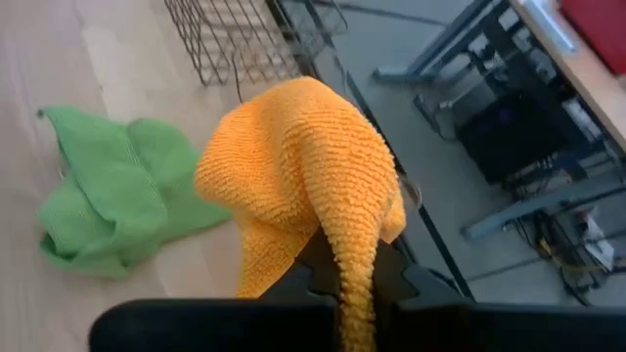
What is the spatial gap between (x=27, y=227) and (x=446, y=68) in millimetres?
3102

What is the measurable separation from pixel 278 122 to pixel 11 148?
1.107 feet

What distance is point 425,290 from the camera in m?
0.061

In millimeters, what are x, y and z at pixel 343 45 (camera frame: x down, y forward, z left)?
(-946, 2258, -206)

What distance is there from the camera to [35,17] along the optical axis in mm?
365

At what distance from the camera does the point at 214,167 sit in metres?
0.109

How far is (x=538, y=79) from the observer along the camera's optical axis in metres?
2.249

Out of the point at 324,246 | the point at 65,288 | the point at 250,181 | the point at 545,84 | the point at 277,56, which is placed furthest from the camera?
the point at 545,84

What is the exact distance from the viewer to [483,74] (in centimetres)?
272.2

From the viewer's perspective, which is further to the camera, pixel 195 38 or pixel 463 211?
pixel 463 211

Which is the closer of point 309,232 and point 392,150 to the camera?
point 309,232

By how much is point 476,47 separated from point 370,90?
4.400 feet

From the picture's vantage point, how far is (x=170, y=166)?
0.314m

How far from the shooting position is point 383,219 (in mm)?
86

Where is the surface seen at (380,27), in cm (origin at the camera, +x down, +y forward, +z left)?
(-124.8, 262.5, -54.1)

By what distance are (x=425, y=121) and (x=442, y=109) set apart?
285 millimetres

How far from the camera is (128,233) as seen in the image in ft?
0.799

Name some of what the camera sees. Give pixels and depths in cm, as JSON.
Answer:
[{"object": "green towel", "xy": [108, 200], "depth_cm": 27.3}, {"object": "orange towel", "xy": [293, 166], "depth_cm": 9.7}]
